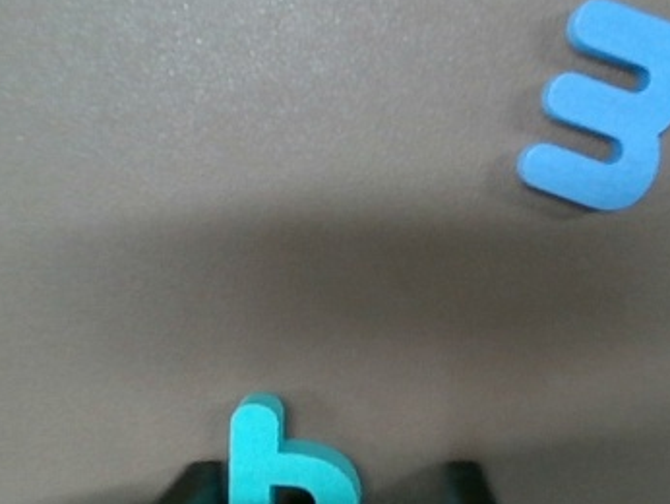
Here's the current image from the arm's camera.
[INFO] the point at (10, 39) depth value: 14.3 cm
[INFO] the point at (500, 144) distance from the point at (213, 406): 7.7 cm
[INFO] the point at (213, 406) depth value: 15.3 cm
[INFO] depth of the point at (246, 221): 14.7 cm
